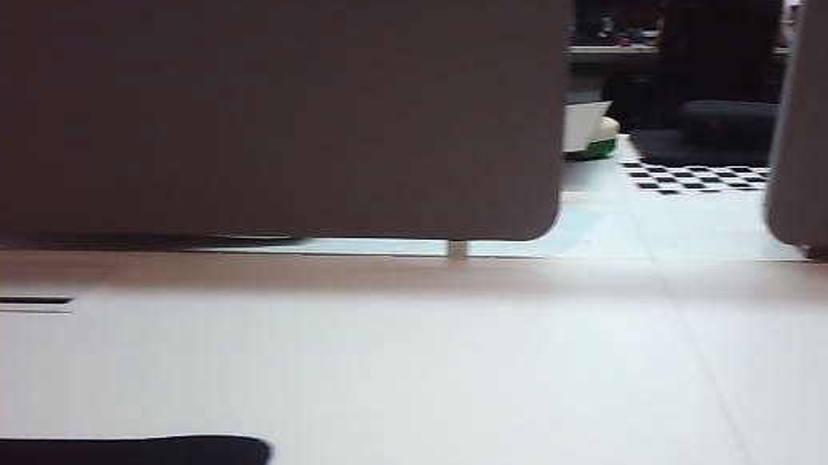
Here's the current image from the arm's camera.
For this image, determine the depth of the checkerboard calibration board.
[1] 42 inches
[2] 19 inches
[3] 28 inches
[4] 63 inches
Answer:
[1] 42 inches
